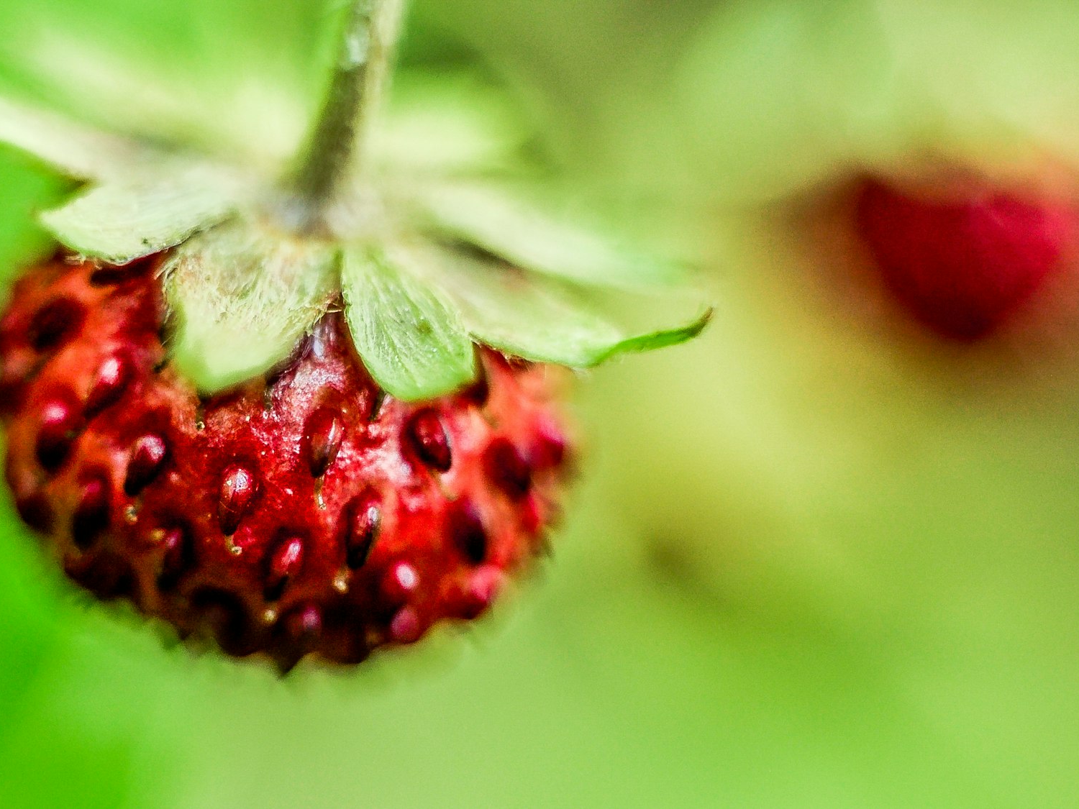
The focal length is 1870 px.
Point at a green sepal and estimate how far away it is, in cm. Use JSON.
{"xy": [538, 313], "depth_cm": 3.9}
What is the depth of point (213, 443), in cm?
3.8
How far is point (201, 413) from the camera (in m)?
0.037
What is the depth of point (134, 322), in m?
0.038
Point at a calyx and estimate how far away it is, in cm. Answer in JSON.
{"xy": [311, 262], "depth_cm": 3.9}
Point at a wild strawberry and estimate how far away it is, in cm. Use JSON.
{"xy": [265, 474], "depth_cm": 3.8}
